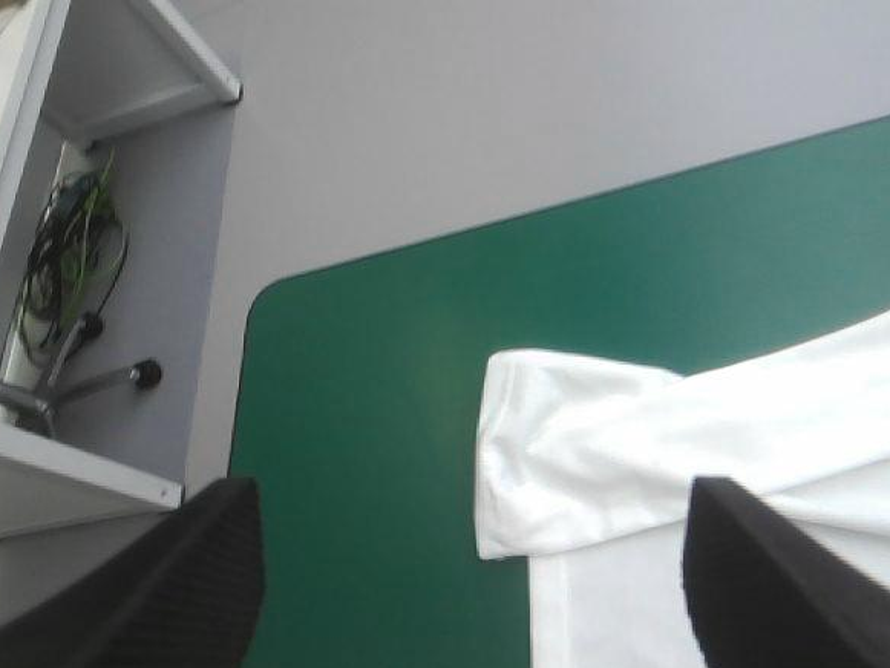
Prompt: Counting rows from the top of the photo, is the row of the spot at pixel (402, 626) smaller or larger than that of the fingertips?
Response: Larger

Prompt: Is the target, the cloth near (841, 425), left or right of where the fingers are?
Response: Right

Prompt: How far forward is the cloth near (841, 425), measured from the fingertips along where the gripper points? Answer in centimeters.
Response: ~26.9 cm

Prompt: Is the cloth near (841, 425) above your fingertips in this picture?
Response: Yes

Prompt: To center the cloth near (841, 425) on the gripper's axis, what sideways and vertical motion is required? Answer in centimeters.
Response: 20.4 cm right, 12.5 cm down

